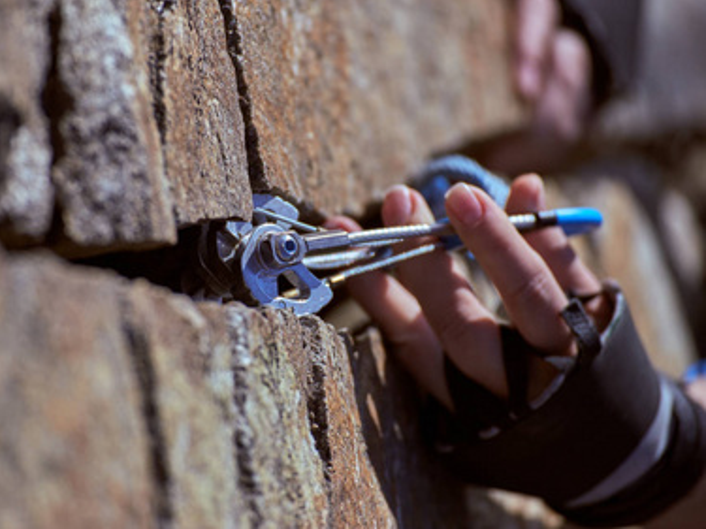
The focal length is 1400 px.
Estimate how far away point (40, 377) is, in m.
0.386
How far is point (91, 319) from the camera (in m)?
0.402
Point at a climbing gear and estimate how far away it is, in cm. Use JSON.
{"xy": [311, 251], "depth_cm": 53.7}
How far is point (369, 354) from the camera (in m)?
0.583
